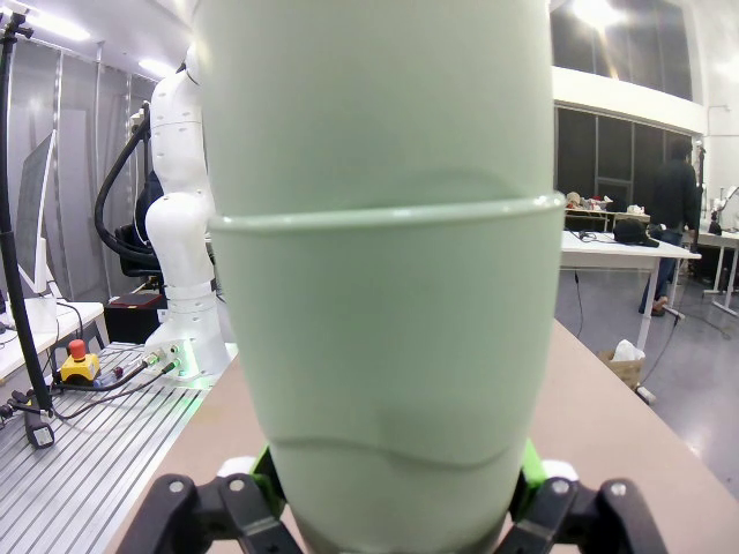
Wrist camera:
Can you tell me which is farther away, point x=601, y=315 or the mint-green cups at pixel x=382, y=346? Point x=601, y=315
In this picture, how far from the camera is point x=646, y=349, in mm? 2667 millimeters
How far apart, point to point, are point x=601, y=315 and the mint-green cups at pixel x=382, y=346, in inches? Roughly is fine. 155 inches
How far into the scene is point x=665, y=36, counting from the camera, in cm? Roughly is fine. 426 centimeters
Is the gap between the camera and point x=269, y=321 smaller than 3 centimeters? No
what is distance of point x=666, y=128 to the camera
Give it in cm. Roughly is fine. 520 centimeters
